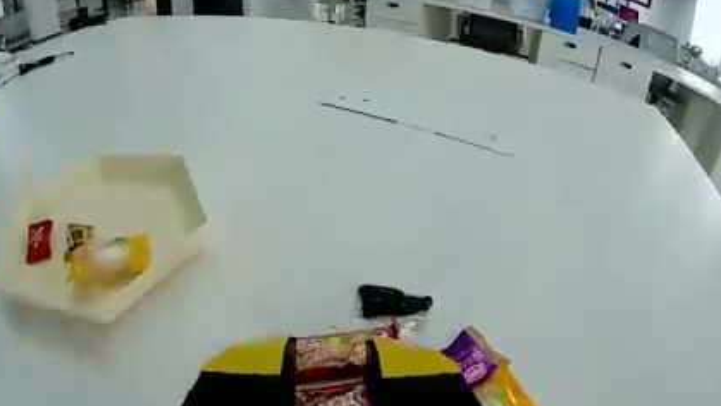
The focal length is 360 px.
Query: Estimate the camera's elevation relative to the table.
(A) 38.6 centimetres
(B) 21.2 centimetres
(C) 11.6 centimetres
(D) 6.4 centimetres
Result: B
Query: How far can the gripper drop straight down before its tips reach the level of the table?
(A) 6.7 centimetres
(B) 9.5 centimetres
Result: B
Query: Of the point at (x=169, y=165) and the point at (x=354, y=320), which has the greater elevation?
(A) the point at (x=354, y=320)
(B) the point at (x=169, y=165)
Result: B
